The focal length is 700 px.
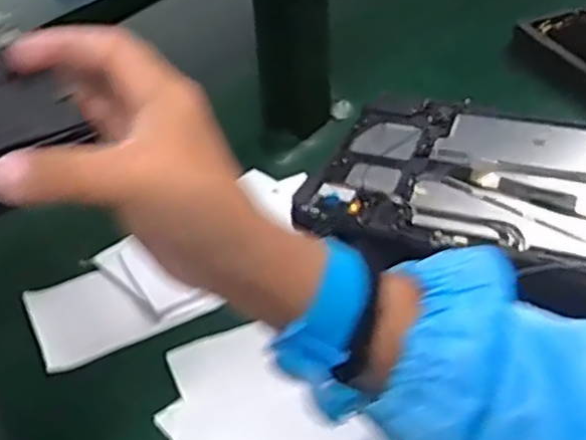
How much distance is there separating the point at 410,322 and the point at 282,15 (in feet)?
1.060

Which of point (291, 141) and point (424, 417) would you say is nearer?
point (424, 417)

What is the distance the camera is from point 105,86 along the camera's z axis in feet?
0.902

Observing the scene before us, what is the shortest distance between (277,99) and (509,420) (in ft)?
1.207

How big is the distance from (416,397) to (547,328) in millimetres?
62

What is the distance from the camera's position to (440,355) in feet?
0.825

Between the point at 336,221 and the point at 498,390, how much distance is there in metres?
0.184

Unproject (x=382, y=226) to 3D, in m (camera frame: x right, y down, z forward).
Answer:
(0.052, 0.004, 0.415)

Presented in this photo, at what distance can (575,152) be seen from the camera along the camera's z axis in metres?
0.468

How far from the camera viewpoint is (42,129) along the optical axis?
253mm

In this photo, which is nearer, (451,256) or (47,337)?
(451,256)

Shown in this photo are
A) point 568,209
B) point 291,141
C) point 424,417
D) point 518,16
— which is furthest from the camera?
point 518,16

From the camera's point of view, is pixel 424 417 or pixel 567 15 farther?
pixel 567 15

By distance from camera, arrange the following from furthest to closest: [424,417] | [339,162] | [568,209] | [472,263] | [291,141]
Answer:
[291,141] > [339,162] > [568,209] > [472,263] > [424,417]

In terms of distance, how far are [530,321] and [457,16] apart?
0.819 meters

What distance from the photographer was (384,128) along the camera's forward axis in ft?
1.626

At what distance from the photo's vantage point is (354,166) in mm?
464

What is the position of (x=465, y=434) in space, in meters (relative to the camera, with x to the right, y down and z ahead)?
(0.062, 0.077, 0.249)

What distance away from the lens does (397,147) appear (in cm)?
47.2

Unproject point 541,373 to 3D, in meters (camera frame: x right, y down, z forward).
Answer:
(0.092, 0.057, 0.258)

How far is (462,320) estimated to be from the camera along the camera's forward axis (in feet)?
0.849

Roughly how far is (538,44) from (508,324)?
18.23 inches

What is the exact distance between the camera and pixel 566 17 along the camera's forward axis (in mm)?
684
